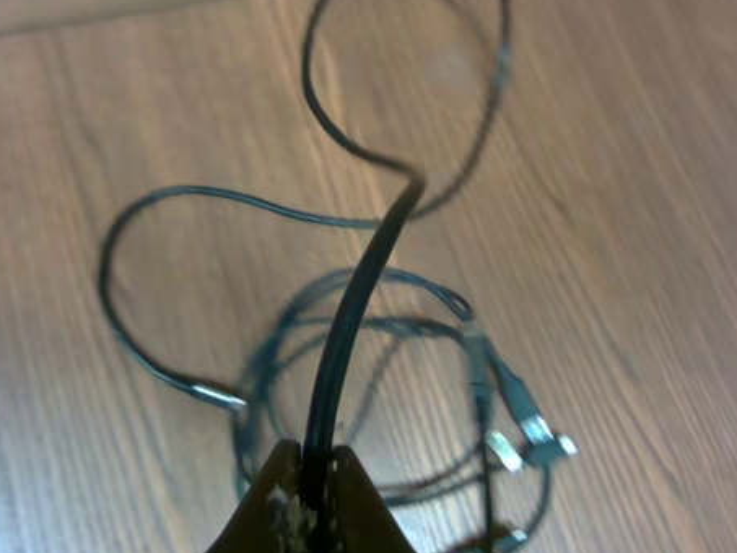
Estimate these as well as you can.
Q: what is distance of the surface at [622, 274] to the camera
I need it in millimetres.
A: 366 millimetres.
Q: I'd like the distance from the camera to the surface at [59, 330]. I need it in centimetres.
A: 28.4 centimetres.
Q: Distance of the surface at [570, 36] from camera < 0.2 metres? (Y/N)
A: N.
